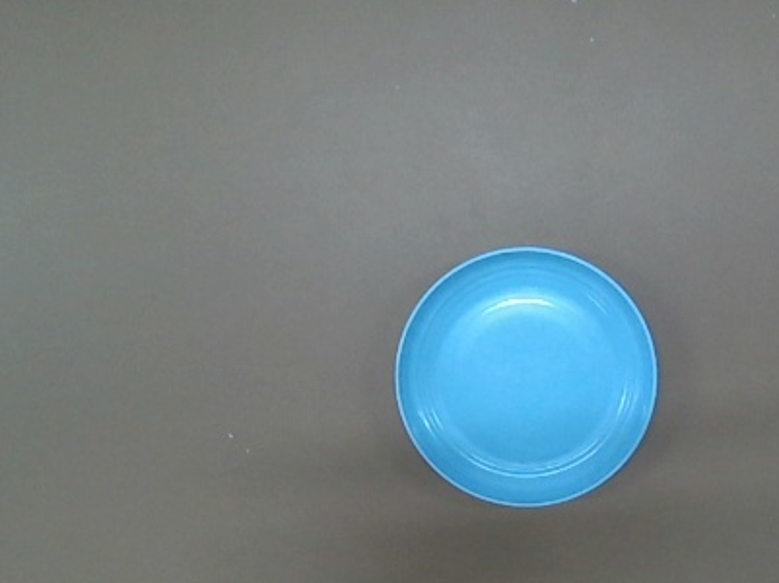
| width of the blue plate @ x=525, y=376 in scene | 0.20 m |
